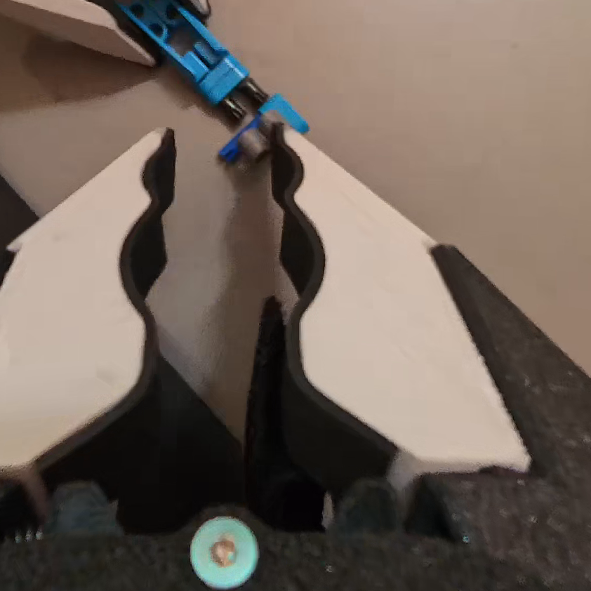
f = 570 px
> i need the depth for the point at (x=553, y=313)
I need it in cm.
Around 18 centimetres.
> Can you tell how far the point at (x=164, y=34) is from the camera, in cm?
15 centimetres, roughly.
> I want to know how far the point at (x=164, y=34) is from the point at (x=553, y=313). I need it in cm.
Roughly 14 centimetres.
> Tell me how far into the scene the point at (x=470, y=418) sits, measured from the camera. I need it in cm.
About 7 centimetres.
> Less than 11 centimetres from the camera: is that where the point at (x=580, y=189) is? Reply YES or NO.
NO
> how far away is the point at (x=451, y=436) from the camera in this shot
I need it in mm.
72 millimetres.
